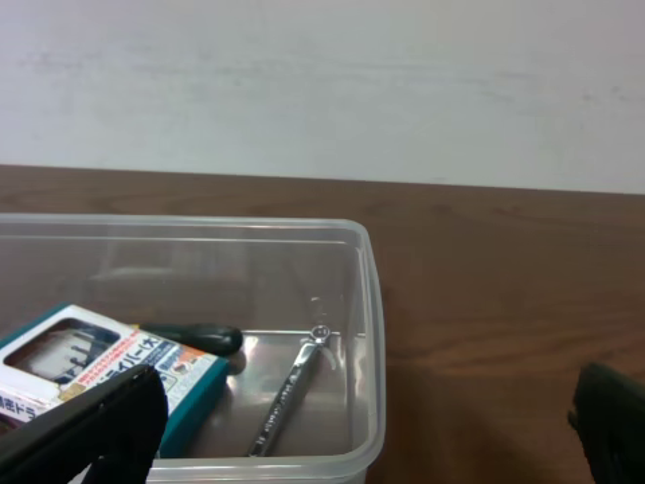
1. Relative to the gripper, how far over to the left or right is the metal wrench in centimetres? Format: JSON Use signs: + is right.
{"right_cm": -4.7}
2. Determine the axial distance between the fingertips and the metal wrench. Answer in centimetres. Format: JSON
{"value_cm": 16.2}
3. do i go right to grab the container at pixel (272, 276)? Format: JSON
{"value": false}
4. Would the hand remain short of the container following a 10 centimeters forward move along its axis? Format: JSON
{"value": true}
